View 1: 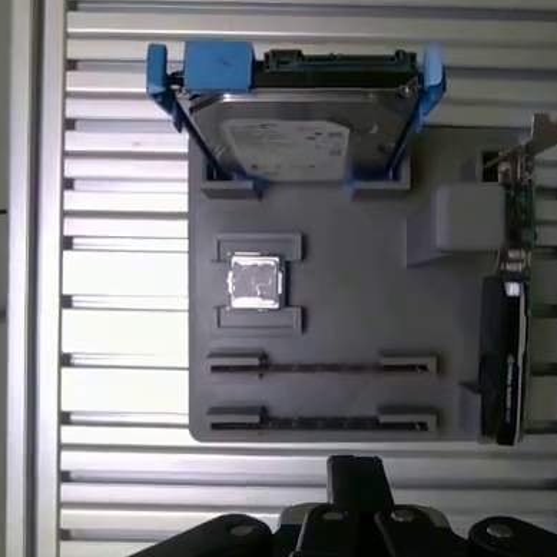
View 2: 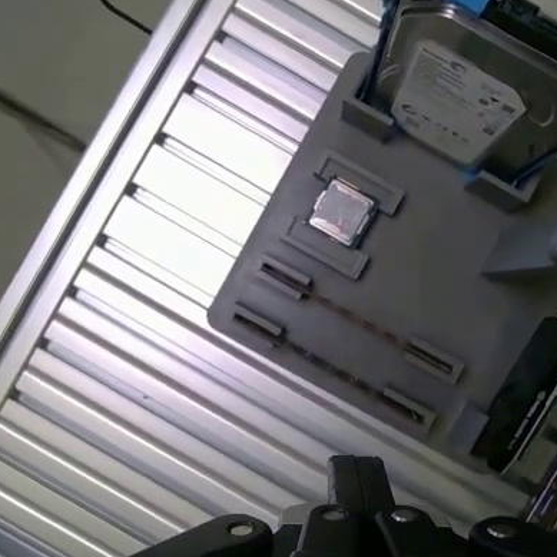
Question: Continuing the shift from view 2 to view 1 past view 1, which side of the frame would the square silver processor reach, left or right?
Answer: left

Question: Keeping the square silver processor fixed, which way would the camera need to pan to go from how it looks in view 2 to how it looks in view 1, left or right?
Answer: right

